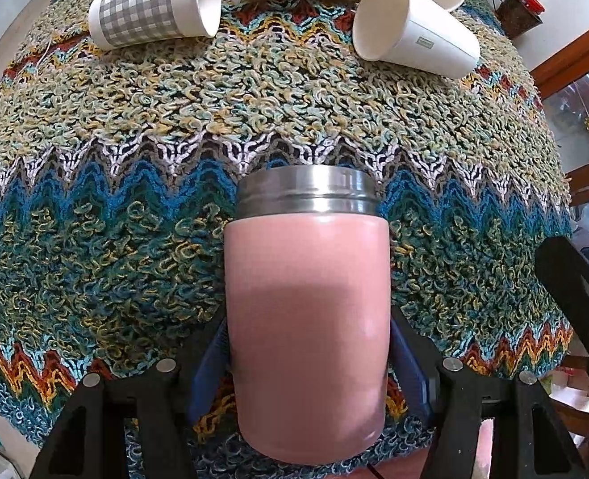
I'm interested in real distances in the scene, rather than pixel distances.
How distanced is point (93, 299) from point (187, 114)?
119mm

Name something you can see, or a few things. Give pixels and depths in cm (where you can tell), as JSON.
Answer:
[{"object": "grey checked cup", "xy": [154, 2]}, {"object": "pink metal cup", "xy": [308, 321], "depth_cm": 7.7}]

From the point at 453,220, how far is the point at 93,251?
0.23 meters

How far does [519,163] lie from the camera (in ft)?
0.62

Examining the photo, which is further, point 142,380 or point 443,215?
point 443,215

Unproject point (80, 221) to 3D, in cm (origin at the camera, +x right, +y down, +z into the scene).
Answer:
(-12.7, -1.0, 12.6)

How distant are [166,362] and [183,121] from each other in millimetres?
128

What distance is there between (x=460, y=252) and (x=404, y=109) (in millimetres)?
108

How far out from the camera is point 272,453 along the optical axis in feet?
0.26

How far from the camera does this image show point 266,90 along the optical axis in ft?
0.51

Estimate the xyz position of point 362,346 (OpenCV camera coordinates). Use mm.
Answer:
(21, 34, 80)

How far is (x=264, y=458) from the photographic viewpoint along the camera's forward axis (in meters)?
0.12

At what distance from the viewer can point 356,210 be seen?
3.32 inches

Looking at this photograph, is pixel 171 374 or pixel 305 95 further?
pixel 305 95

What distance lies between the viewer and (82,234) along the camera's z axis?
0.12m

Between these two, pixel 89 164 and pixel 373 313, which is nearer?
pixel 373 313

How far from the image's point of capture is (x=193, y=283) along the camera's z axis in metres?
0.13

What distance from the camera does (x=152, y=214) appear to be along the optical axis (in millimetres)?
134
